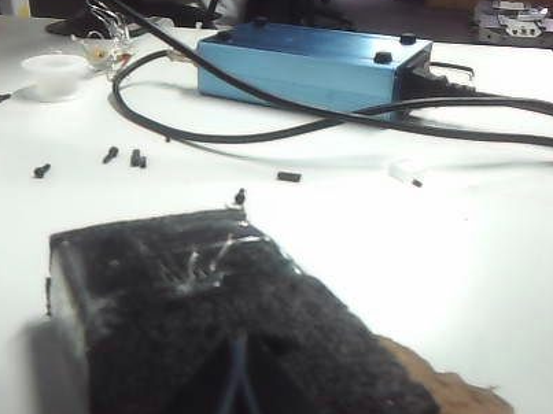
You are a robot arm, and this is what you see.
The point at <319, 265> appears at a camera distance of 24.8 centimeters.
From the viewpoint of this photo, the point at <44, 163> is 32.1 centimeters away.
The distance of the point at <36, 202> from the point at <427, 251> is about 17.6 centimeters.
